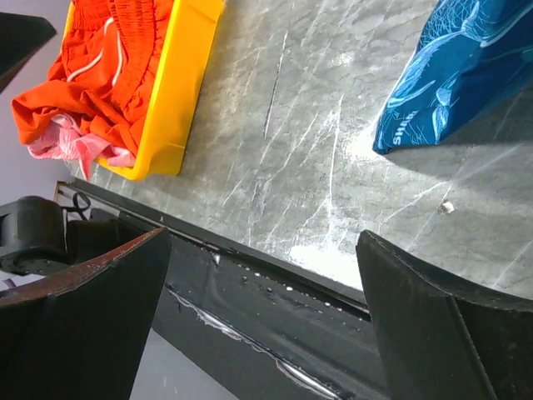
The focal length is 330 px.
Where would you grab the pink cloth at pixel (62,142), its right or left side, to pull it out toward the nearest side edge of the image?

left

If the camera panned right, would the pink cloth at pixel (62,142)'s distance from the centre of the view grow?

yes

